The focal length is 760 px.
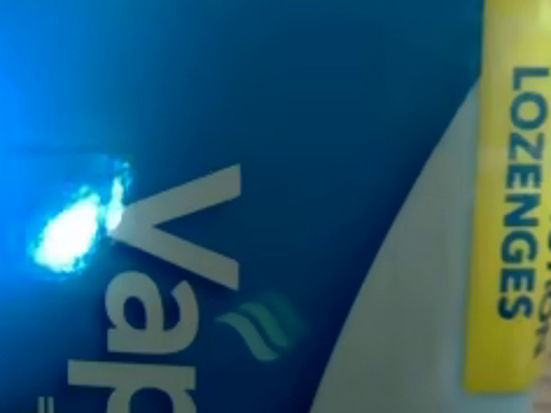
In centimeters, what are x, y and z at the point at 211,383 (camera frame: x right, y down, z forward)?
(-0.6, 1.5, 6.8)

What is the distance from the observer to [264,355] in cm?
6.7

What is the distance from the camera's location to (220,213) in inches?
2.52

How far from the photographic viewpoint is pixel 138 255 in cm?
6.4

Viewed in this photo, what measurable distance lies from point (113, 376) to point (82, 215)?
15 mm

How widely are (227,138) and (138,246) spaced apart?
0.012 metres

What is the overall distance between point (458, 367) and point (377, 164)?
0.019 meters

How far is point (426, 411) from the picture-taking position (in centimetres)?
7.1

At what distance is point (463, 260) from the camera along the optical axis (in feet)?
0.221

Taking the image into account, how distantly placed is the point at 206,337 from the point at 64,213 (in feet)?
0.053

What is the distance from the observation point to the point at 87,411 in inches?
2.65

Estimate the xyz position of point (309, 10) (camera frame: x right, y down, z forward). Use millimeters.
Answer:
(3, -15, 60)

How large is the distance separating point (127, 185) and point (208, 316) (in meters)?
0.013

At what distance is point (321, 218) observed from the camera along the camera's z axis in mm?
65

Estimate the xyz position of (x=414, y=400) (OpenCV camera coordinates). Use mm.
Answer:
(11, 17, 70)

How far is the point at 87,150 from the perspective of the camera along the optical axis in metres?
0.062

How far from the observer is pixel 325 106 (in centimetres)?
6.2
